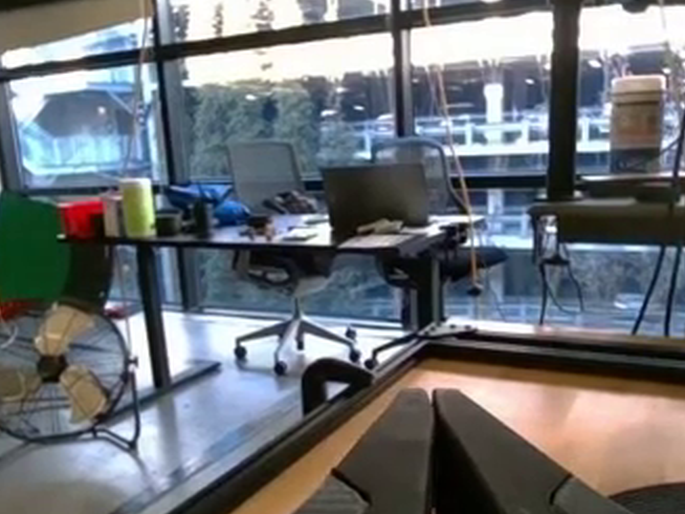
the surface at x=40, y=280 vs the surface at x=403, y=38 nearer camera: The surface at x=40, y=280.
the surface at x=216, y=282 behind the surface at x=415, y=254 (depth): 1.91 meters.
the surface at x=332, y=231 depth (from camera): 2.67 meters.
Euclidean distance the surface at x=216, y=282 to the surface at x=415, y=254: 2.19 meters.
